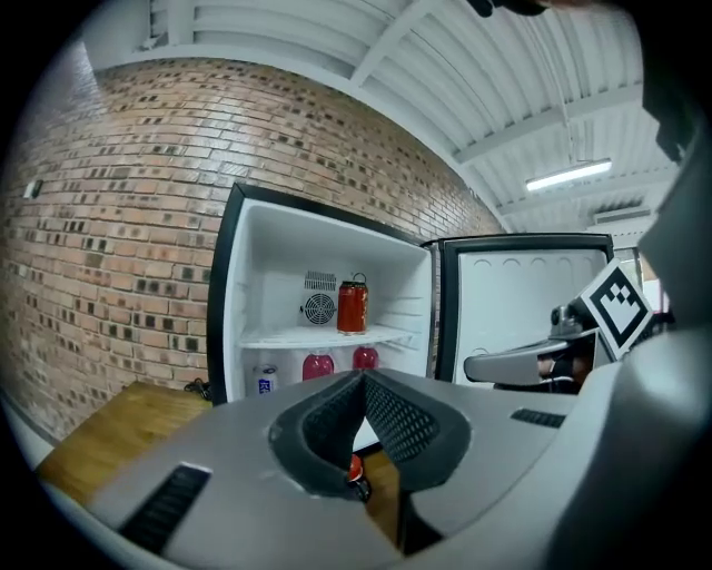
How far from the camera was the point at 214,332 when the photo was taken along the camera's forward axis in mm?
159

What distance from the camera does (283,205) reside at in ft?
0.694

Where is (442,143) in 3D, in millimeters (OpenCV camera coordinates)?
(903, -1513, 1380)

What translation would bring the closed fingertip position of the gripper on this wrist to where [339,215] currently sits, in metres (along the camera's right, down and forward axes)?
(-0.037, -0.163, 0.147)

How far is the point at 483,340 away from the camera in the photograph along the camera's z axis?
0.913 feet

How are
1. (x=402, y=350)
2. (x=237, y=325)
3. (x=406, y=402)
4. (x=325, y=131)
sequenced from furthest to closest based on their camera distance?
(x=325, y=131) → (x=402, y=350) → (x=237, y=325) → (x=406, y=402)

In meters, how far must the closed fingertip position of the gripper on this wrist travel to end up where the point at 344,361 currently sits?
0.390

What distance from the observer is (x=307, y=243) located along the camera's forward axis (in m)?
0.340

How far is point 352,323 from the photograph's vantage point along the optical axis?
342mm

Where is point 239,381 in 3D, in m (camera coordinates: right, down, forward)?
(-0.185, 0.153, 0.210)

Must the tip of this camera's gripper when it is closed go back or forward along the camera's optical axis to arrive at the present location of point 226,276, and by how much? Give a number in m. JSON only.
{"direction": "forward", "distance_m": 0.061}

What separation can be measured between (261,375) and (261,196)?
0.293 m

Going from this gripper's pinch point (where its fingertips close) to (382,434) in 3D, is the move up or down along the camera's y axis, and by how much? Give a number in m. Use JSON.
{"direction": "down", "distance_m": 0.030}

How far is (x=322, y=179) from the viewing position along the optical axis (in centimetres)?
67.3

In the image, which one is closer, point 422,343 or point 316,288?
point 422,343

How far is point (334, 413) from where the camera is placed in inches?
2.74

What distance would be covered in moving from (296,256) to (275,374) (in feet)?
0.900

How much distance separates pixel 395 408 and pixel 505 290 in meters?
0.342

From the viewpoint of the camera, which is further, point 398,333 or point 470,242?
point 398,333

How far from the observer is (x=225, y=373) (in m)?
0.159

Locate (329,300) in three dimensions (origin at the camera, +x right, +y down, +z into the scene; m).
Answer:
(-0.077, 0.045, 0.452)

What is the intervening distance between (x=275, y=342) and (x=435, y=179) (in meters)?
1.556

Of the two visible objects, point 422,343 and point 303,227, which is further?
point 422,343

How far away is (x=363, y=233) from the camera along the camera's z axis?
284mm

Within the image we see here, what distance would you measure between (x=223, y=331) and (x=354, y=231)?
24.0cm

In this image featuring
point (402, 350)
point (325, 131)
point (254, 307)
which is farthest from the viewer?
point (325, 131)

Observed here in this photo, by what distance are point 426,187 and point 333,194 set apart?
808 millimetres
